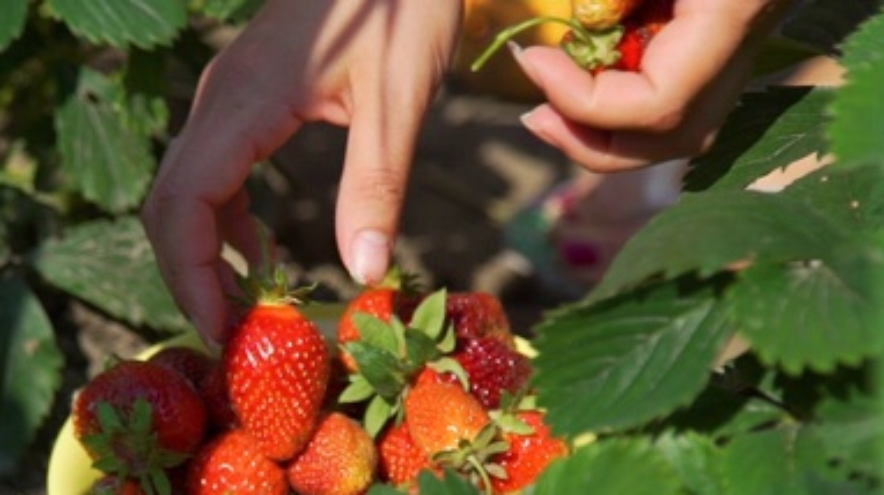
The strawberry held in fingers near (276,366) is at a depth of 94.9 centimetres.
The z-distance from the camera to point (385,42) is 97.6 centimetres.
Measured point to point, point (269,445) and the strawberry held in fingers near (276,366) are 2.9 centimetres apart.
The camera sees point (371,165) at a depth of 96.6 centimetres.
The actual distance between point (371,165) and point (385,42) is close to 4.4 centimetres.
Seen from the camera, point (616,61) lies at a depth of 99.7 centimetres.
